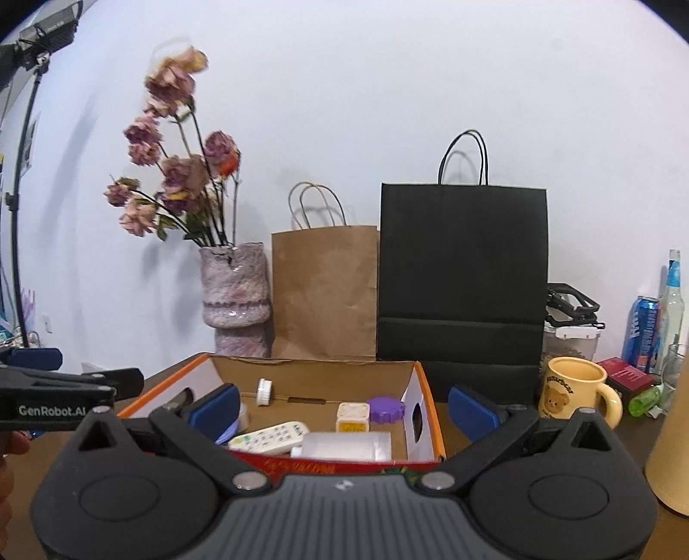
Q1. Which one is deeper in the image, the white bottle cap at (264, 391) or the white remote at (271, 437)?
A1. the white bottle cap

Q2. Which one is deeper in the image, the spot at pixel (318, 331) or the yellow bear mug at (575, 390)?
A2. the spot at pixel (318, 331)

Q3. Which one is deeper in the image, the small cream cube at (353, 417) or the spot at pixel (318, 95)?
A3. the spot at pixel (318, 95)

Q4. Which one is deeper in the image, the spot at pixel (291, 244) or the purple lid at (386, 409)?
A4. the spot at pixel (291, 244)

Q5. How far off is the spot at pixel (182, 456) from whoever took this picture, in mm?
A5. 63 millimetres

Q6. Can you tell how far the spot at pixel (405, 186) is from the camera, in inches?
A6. 17.2 inches

